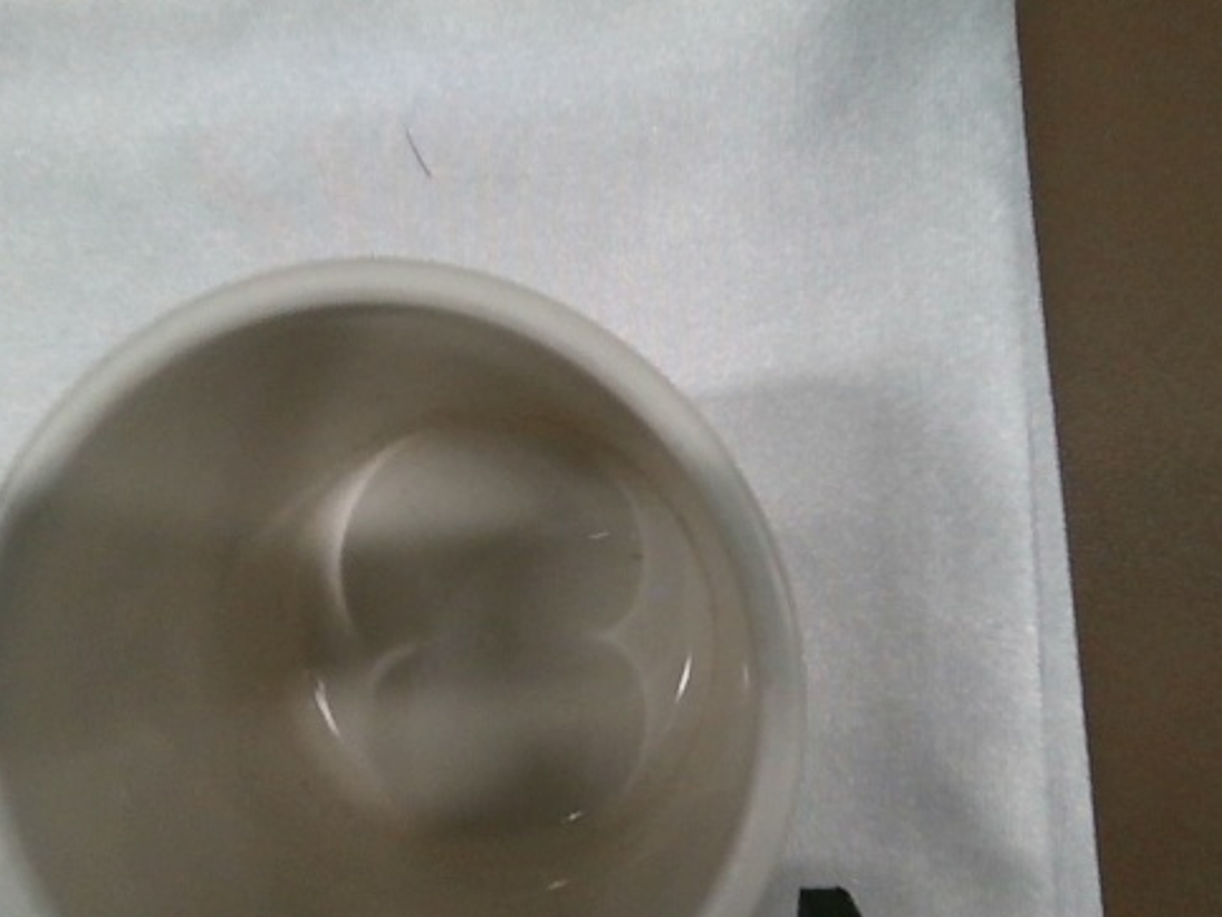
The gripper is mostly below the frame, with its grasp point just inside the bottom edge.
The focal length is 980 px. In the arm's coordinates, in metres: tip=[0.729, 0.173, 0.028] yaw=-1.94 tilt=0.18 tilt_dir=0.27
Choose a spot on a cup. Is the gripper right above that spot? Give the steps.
Cup: pixel (379, 673)
Where the gripper would land: (519, 907)
Gap right in the picture ≈ -0.031 m
Gap up in the picture ≈ 0.037 m
Picture right, in the arm's axes = (cos(yaw), sin(yaw)) = (cos(-1.94), sin(-1.94)) = (-0.361, -0.933)
Picture up, in the arm's axes = (-sin(yaw), cos(yaw)) = (0.933, -0.361)
Move = gap right × picture right + gap up × picture up = -0.031 × (-0.361, -0.933) + 0.037 × (0.933, -0.361) = (0.046, 0.016) m
Target = tip + move = (0.729, 0.173) + (0.046, 0.016) = (0.775, 0.189) m
Distance to move = √(0.046² + 0.016²) = 0.049 m
Lined up (within 0.02 m)? 0.049 ≥ 0.02, so no
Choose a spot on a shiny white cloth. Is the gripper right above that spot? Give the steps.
Shiny white cloth: pixel (743, 150)
Where the gripper would land: (519, 907)
Gap right in the picture ≈ 0.041 m
Gap up in the picture ≈ 0.137 m
Picture right, in the arm's axes = (cos(yaw), sin(yaw)) = (cos(-1.94), sin(-1.94)) = (-0.361, -0.933)
Picture up, in the arm's axes = (-sin(yaw), cos(yaw)) = (0.933, -0.361)
Move = gap right × picture right + gap up × picture up = 0.041 × (-0.361, -0.933) + 0.137 × (0.933, -0.361) = (0.113, -0.088) m
Target = tip + move = (0.729, 0.173) + (0.113, -0.088) = (0.842, 0.085) m
Distance to move = √(0.113² + (-0.088)²) = 0.143 m
Lined up (within 0.02 m)? 0.143 ≥ 0.02, so no
